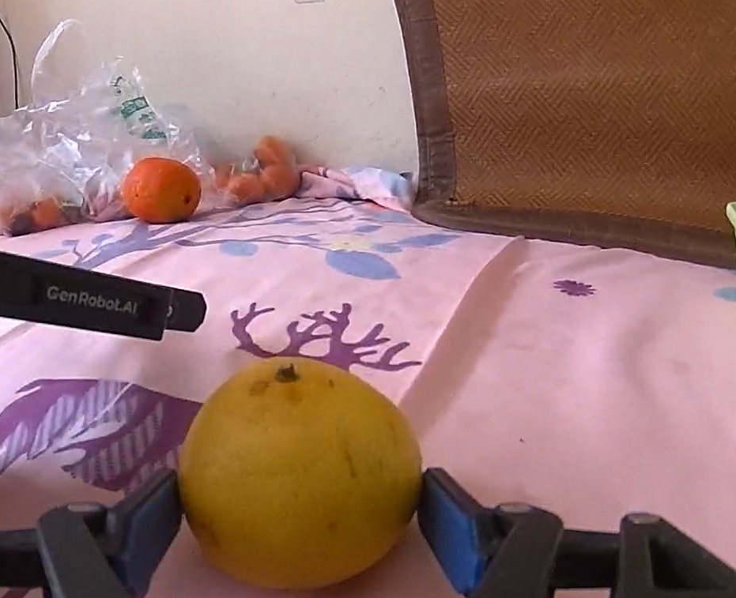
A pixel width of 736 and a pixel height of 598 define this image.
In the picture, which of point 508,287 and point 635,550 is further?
point 508,287

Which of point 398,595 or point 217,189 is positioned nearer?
point 398,595

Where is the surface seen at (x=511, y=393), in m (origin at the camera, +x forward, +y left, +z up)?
(0.224, -0.056, -0.036)

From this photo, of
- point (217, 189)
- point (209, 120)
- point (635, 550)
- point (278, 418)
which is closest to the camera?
point (635, 550)

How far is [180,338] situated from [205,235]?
0.183 m

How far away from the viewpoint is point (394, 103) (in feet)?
1.835

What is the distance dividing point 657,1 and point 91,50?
0.541 meters

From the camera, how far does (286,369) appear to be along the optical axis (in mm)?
128

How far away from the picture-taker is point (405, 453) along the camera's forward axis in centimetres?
12.6

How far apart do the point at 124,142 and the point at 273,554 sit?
56.2cm

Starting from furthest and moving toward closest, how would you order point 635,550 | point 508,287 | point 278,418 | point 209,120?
point 209,120 → point 508,287 → point 278,418 → point 635,550

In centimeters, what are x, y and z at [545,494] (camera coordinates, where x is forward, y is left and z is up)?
(17.2, -5.7, -6.0)

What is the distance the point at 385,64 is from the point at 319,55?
0.072 meters

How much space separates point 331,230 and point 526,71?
0.226 meters

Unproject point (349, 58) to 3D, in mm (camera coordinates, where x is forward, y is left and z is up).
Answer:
(558, 14, 241)

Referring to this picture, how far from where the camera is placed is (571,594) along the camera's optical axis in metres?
0.124

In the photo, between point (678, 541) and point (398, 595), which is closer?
point (678, 541)

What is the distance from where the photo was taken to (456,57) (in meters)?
0.504

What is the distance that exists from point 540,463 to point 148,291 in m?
0.146

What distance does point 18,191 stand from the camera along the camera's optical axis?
524 millimetres

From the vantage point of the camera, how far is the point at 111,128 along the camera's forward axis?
1.852 ft

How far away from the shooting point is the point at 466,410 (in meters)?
0.216

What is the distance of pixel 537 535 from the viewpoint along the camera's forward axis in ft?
0.277
